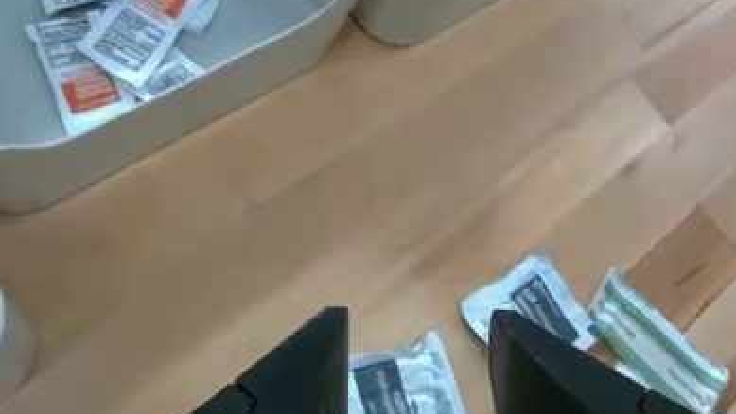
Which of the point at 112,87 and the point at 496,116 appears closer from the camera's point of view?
the point at 112,87

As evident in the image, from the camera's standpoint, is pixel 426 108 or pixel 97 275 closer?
pixel 97 275

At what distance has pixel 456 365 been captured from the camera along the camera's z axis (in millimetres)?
276

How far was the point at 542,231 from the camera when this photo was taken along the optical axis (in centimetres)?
31.4

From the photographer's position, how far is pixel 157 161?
10.70 inches

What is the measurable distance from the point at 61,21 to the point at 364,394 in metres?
0.210

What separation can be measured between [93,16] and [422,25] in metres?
0.153

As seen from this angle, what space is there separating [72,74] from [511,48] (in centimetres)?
22.5

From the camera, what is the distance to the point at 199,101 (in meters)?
0.251

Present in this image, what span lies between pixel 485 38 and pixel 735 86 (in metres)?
0.171

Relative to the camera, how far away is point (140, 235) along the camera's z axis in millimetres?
260

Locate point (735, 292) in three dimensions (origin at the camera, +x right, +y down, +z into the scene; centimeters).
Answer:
(20.3, 4.7, 33.5)

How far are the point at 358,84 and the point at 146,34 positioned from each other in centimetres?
10.2

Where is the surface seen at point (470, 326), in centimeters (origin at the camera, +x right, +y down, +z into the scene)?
(4.8, 5.6, 28.4)

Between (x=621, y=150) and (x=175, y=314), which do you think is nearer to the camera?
(x=175, y=314)

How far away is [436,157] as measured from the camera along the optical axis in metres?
0.311

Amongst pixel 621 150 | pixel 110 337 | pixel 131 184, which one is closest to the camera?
pixel 110 337

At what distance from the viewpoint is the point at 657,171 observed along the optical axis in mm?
348

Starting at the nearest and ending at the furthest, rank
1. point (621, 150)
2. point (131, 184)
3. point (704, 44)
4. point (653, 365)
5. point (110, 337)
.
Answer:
point (110, 337)
point (131, 184)
point (653, 365)
point (621, 150)
point (704, 44)

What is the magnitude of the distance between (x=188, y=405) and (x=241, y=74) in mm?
136

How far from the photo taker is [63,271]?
9.72 inches

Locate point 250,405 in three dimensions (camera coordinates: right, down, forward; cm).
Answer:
(-1.3, 2.3, 6.8)

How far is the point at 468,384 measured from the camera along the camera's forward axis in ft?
0.901
